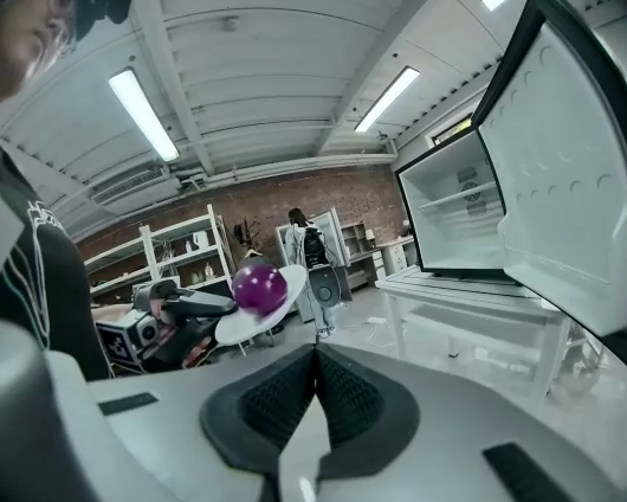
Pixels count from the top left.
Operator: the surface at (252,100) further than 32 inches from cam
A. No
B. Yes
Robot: B. Yes
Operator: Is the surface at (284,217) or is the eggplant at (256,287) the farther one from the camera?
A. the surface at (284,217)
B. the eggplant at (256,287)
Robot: A. the surface at (284,217)
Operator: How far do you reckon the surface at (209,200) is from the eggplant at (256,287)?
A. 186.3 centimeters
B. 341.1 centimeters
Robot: B. 341.1 centimeters
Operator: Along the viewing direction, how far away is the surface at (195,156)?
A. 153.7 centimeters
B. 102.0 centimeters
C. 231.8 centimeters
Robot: C. 231.8 centimeters
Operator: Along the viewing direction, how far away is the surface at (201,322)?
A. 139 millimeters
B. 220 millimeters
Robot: B. 220 millimeters
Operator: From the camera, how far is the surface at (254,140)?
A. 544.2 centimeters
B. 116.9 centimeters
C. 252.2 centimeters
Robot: C. 252.2 centimeters
